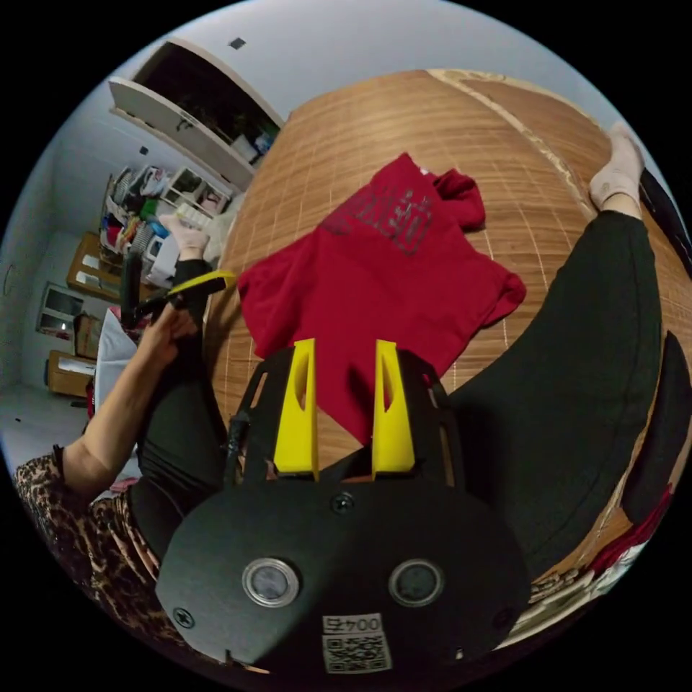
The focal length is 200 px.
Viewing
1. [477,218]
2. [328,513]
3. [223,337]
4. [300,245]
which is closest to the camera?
[328,513]

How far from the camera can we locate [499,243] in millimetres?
223

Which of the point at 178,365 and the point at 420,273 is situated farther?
the point at 178,365

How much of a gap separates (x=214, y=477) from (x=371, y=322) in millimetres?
453

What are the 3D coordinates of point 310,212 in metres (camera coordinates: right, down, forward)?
(-0.077, -0.316, 0.396)

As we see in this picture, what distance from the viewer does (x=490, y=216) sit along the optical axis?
0.23 meters

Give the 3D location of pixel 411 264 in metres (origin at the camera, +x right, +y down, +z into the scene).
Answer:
(0.097, -0.121, 0.262)

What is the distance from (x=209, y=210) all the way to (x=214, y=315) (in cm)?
274.9

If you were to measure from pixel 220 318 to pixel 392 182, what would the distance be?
48.5 centimetres

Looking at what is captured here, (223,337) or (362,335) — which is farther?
(223,337)

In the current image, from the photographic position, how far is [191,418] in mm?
363

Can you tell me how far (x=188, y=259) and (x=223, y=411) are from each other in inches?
26.87

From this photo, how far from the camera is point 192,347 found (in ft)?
1.48

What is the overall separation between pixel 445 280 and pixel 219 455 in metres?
0.55

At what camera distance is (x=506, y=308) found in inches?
8.35

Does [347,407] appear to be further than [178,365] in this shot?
No

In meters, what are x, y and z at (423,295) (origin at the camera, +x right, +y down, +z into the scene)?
(0.111, -0.075, 0.259)

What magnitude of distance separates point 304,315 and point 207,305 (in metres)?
0.38

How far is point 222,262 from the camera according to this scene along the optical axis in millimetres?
520

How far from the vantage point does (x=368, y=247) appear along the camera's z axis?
277mm

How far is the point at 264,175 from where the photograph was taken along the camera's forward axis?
54.8cm

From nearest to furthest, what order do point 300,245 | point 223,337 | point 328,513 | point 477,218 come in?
point 328,513
point 477,218
point 300,245
point 223,337

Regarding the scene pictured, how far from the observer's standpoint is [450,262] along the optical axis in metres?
0.23
